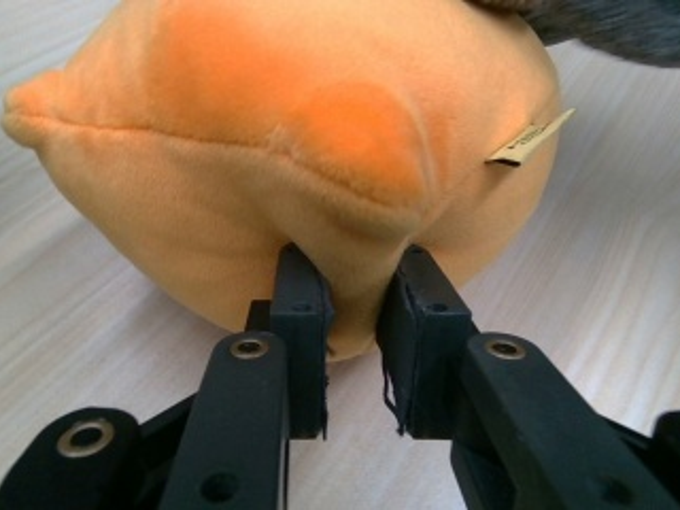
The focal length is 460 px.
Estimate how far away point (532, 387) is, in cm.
6.2
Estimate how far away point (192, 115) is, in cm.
8.8
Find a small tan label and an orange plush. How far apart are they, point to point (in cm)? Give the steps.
Small tan label: at (511, 156), depth: about 10.0 cm
Orange plush: at (247, 126), depth: about 9.1 cm
Offset in the image plane: about 5.6 cm
Depth offset = 10.0 - 9.1 = 0.9 cm
Straight-line distance = sqrt(offset in the image plane^2 + depth offset^2) = sqrt(5.6^2 + 0.9^2) = 5.7 cm
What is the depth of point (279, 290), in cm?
8.3
